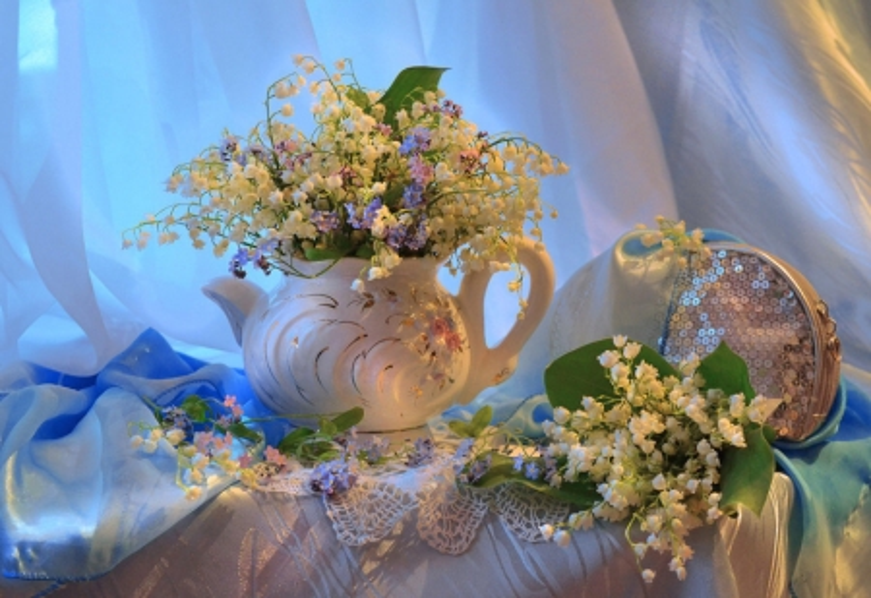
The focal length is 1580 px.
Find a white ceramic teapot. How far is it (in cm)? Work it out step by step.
Location: (374, 337)
Edge pixels: (239, 341), (533, 329)
Apparent size = √((533 - 239)² + (341 - 329)²) = 294 px
Actual size ≈ 19.4 cm
Depth = focal length × actual size / apparent size = 1580 × 19.4 / 294 = 104.3 cm
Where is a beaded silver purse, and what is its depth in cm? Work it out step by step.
Location: (759, 329)
Edge pixels: (690, 260), (833, 401)
Apparent size = √((833 - 690)² + (401 - 260)²) = 201 px
Actual size ≈ 14.0 cm
Depth = focal length × actual size / apparent size = 1580 × 14.0 / 201 = 110.0 cm
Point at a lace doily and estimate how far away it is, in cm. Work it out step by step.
Location: (426, 506)
Edge pixels: (260, 486), (566, 513)
Apparent size = √((566 - 260)² + (513 - 486)²) = 307 px
Actual size ≈ 18.5 cm
Depth = focal length × actual size / apparent size = 1580 × 18.5 / 307 = 95.2 cm
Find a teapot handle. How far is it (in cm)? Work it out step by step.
Location: (519, 331)
Edge pixels: (463, 403), (535, 248)
Apparent size = √((535 - 463)² + (403 - 248)²) = 171 px
Actual size ≈ 12.0 cm
Depth = focal length × actual size / apparent size = 1580 × 12.0 / 171 = 110.9 cm
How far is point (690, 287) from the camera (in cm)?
113.4
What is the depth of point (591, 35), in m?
1.40
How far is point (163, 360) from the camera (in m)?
1.17
